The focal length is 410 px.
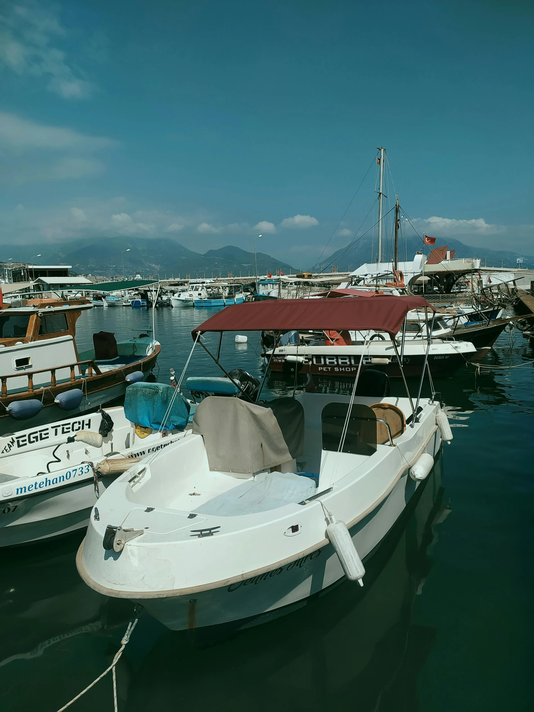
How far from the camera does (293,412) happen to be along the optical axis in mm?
5742

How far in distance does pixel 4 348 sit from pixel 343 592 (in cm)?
1057

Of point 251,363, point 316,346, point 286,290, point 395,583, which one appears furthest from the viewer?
point 286,290

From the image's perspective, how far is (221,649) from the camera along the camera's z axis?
3.96m

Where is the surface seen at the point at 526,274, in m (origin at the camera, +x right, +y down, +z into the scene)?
(20.01, -6.30, 31.81)

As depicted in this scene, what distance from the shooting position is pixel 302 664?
12.6ft

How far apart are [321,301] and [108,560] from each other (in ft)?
13.4

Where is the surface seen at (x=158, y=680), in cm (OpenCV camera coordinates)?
(-98, 293, 373)

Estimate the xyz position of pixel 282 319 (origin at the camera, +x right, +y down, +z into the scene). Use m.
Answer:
(0.21, -0.50, 5.68)

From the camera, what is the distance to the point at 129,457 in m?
6.29

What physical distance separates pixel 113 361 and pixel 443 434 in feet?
42.0

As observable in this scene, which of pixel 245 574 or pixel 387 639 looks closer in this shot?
pixel 245 574

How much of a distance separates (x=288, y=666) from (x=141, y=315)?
2287 inches

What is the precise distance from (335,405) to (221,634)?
2.89 metres

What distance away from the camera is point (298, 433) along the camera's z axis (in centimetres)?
580

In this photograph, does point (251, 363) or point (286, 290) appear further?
point (286, 290)

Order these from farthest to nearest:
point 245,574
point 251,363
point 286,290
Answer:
1. point 286,290
2. point 251,363
3. point 245,574

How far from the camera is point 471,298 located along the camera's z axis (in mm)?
28312

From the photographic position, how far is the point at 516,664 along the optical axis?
384 cm

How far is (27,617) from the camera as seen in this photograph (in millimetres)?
4641

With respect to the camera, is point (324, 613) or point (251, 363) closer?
point (324, 613)

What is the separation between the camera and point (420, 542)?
575 centimetres

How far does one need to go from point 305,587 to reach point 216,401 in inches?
94.4
